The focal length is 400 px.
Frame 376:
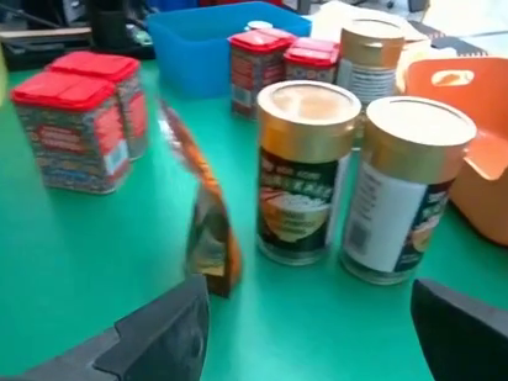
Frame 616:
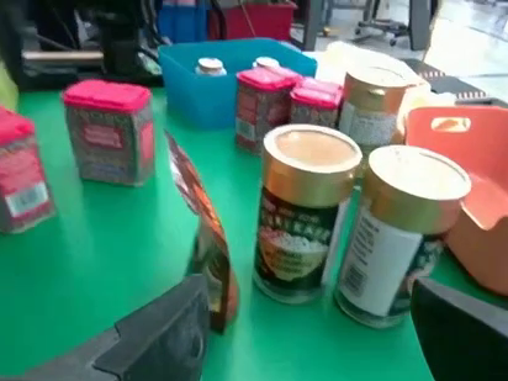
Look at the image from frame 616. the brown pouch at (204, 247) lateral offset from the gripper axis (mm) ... left by 55
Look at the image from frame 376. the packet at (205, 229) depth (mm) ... 224
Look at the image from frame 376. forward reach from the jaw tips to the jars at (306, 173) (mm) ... 125
